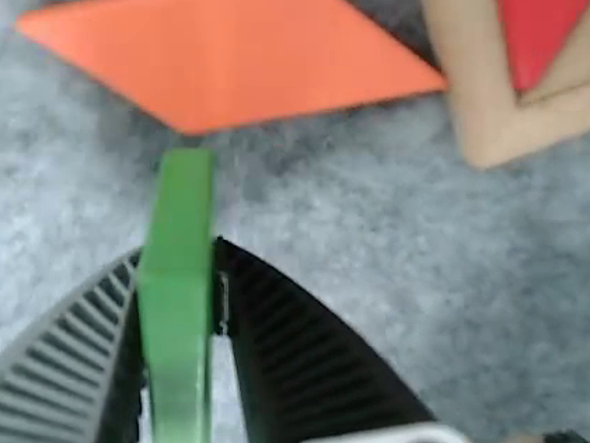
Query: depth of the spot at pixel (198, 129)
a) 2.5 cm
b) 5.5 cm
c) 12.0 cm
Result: c
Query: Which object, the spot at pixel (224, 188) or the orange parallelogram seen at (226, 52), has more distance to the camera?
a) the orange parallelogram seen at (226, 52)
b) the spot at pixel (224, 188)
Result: b
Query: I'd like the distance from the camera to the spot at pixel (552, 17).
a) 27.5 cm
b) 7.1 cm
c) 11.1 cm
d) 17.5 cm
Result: c
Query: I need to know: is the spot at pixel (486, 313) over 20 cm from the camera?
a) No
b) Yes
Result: a
